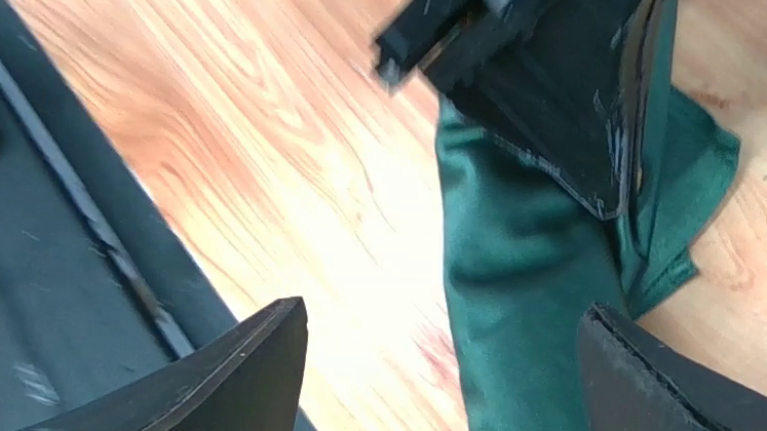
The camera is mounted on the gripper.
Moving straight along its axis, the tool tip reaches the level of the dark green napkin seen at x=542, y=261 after 2.4 inches.
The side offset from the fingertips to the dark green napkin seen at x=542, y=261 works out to 1.4 inches right.
